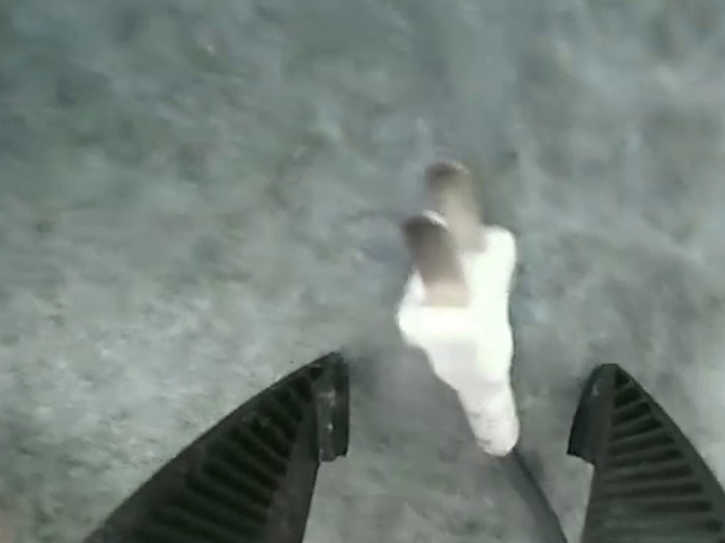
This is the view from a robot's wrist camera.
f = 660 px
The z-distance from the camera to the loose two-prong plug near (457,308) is 10.0 centimetres.
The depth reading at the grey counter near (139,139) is 10.4 centimetres.
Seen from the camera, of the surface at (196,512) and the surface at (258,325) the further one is the surface at (258,325).
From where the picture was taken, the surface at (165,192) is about 10.7 centimetres away.
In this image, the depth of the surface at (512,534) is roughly 13.5 centimetres.
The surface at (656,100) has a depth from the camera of 9.9 centimetres.
